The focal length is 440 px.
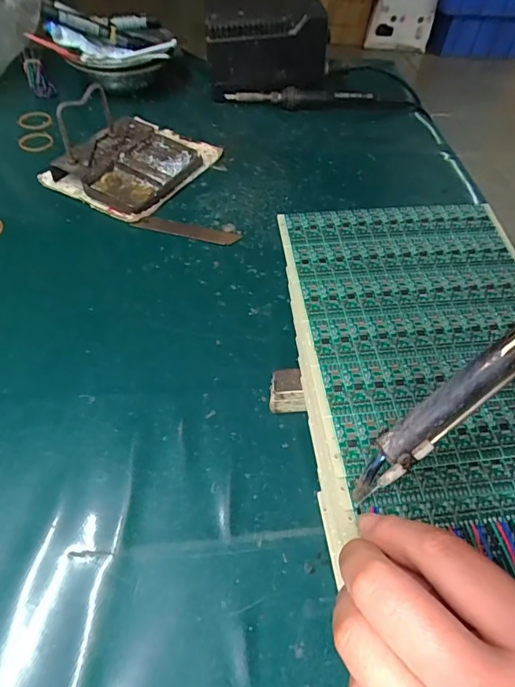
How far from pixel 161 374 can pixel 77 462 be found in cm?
7.7

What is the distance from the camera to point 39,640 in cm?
21.0

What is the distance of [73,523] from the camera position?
0.242 metres

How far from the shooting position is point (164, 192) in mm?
421

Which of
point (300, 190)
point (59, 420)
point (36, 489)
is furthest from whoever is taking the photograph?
point (300, 190)

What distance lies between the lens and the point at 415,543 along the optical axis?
0.160 meters

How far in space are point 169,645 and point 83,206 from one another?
14.32 inches

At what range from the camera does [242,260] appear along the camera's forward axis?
0.381 meters

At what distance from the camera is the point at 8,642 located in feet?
0.687

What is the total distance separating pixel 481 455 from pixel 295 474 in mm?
103

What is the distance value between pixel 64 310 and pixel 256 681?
0.269m

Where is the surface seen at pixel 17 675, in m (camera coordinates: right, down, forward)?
(-0.110, 0.152, 0.201)

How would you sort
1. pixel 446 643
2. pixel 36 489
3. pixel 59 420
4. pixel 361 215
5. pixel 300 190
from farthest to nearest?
pixel 300 190
pixel 361 215
pixel 59 420
pixel 36 489
pixel 446 643

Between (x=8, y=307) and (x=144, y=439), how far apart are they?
0.161 m

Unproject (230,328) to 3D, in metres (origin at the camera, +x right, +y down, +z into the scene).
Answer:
(-0.021, -0.011, 0.333)

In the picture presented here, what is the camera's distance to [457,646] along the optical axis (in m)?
0.126

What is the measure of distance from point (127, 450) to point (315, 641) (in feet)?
0.476

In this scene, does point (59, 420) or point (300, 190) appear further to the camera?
point (300, 190)

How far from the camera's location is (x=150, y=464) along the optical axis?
26.4 centimetres

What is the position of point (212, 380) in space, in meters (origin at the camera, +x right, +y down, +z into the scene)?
(-0.032, 0.026, 0.306)

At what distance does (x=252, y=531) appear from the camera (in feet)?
0.800

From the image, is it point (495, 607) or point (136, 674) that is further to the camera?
point (136, 674)

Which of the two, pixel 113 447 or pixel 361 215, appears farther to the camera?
pixel 361 215
